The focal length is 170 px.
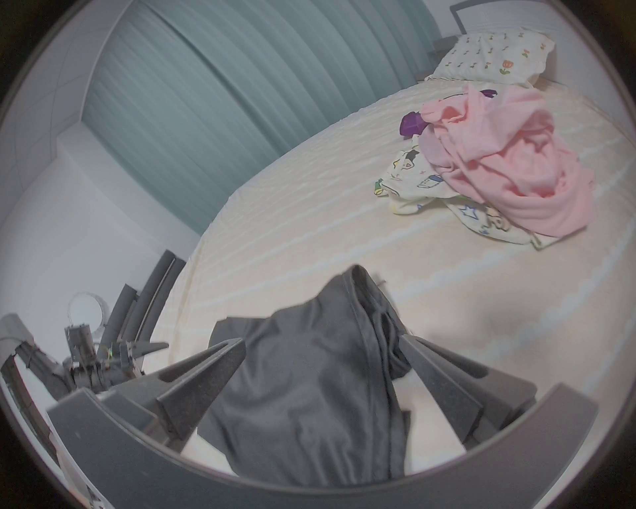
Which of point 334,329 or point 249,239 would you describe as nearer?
point 334,329

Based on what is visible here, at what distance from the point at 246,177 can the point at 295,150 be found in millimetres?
814

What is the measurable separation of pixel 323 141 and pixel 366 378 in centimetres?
86.9

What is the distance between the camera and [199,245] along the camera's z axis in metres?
0.851

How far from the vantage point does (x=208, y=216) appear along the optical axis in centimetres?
192.6

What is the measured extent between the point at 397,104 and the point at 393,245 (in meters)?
0.758

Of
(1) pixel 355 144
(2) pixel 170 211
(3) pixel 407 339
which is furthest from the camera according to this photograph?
(2) pixel 170 211

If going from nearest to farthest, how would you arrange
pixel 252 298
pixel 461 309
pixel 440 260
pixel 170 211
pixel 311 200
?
pixel 461 309 < pixel 440 260 < pixel 252 298 < pixel 311 200 < pixel 170 211

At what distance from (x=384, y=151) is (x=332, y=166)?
6.10 inches

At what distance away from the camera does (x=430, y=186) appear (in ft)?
0.575

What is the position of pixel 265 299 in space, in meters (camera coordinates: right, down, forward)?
(-0.088, 0.074, 0.280)

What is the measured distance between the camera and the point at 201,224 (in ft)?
6.656

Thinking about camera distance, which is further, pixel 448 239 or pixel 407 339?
pixel 448 239

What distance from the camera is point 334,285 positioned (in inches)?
7.61

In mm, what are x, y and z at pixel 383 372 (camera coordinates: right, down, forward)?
(52, 93, 115)

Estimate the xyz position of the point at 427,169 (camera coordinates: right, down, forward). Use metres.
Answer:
(0.149, -0.116, 0.192)

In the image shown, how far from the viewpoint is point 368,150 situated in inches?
15.45

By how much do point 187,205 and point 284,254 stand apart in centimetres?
223.4

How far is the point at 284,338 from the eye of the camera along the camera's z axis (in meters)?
0.184

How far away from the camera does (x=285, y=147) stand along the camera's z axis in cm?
129.7

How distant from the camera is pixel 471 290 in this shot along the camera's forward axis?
0.123 m

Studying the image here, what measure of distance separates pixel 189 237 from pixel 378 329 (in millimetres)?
2680
